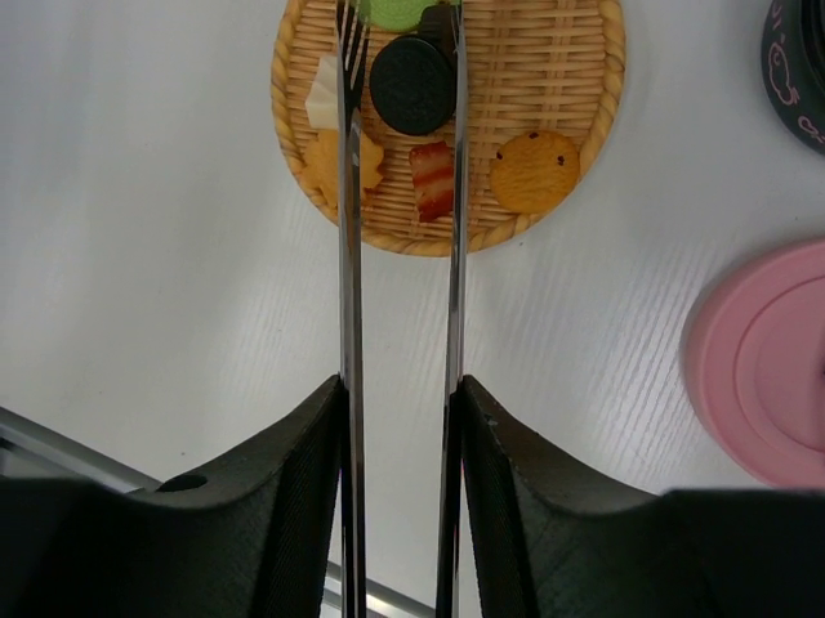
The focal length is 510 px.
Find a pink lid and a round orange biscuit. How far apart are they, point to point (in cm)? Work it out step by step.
Pink lid: at (754, 354), depth ≈ 22.8 cm
Round orange biscuit: at (534, 170), depth ≈ 23.5 cm
Gap in the image plane ≈ 13.1 cm
Depth gap = 23.5 − 22.8 = 0.7 cm
Distance = √(gap in the image plane² + depth gap²) = √(13.1² + 0.7²) = 13.1 cm
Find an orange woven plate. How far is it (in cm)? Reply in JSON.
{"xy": [545, 57], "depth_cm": 24.2}
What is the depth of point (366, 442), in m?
0.30
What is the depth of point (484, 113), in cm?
25.6
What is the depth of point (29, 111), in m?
0.34
